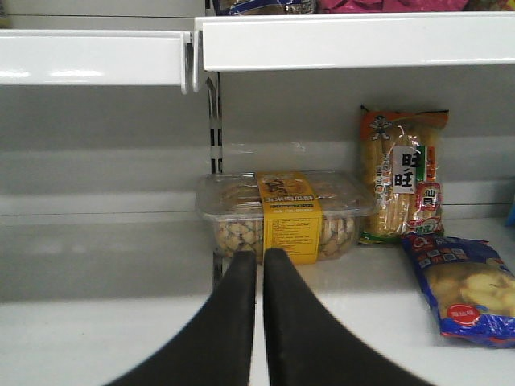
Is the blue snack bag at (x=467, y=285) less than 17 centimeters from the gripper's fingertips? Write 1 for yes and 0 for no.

0

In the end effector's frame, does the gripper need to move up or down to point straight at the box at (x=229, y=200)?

down

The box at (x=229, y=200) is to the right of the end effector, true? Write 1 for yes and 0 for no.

0

